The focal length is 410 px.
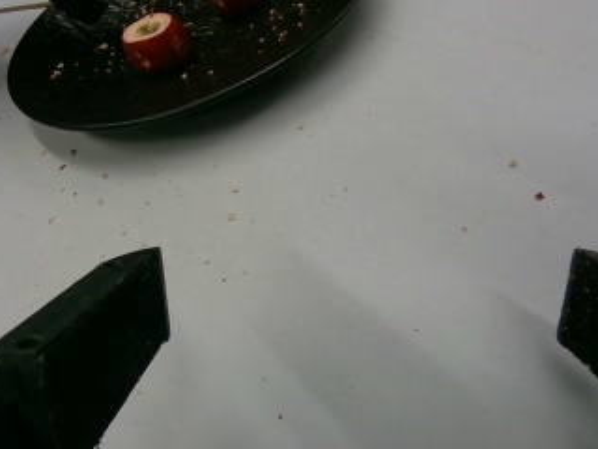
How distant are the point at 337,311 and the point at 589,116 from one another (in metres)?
0.11

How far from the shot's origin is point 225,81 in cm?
17.5

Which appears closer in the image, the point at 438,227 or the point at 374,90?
the point at 438,227

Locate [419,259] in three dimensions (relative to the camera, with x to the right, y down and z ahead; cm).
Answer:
(3.8, 1.1, 12.5)

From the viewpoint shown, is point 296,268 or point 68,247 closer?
point 296,268

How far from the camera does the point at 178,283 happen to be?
14.6cm

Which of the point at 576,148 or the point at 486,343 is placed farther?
the point at 576,148

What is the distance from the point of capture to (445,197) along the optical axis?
0.14 metres

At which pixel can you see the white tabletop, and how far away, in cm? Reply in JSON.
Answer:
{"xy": [331, 188], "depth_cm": 15.1}

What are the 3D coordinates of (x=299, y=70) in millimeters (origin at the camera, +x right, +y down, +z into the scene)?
(1, -75, 198)

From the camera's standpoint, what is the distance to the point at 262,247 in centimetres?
14.5

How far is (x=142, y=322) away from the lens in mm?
81

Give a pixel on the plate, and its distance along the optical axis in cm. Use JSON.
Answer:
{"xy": [161, 96], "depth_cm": 18.7}

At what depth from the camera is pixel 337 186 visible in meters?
0.15

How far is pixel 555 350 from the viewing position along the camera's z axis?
3.95 inches

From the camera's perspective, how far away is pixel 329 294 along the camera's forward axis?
0.418ft

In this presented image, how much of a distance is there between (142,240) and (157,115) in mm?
50

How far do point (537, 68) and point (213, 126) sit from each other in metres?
0.14

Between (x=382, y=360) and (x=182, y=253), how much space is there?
0.08 m
